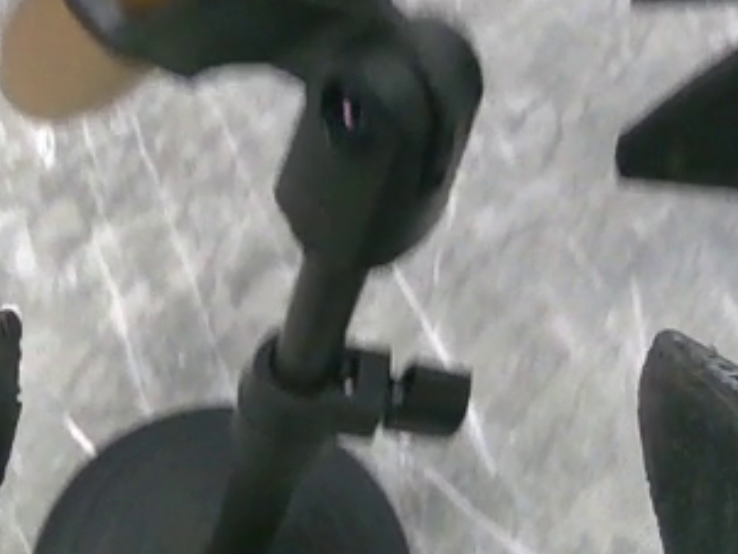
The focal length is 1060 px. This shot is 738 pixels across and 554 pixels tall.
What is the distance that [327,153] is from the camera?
15.2 centimetres

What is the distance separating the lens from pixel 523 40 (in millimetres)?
491

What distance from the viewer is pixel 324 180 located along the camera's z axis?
156mm

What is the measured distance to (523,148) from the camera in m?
0.46

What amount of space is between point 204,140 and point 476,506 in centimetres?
17.7

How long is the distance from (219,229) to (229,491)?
0.512ft

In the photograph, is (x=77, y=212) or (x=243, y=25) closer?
(x=243, y=25)

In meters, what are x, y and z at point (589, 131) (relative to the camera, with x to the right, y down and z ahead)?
(0.098, -0.065, 0.468)

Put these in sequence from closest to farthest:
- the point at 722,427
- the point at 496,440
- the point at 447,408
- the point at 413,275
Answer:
1. the point at 722,427
2. the point at 447,408
3. the point at 496,440
4. the point at 413,275

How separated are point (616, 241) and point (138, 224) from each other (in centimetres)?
19.3

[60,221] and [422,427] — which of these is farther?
[60,221]

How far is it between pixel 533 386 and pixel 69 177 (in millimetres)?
190

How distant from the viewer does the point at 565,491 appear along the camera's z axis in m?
0.37

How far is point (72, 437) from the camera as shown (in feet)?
1.14

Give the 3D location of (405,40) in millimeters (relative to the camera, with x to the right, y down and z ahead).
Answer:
(5, -33, 145)

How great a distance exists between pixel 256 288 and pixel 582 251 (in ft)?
0.44

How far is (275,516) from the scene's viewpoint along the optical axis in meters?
0.27

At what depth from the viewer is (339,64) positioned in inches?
5.70

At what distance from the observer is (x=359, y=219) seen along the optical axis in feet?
0.52

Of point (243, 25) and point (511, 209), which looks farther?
point (511, 209)

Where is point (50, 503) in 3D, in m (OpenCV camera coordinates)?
(-0.100, 0.070, 0.335)

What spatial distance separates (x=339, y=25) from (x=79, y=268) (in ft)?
0.85

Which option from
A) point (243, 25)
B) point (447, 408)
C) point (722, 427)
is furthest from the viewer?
point (447, 408)
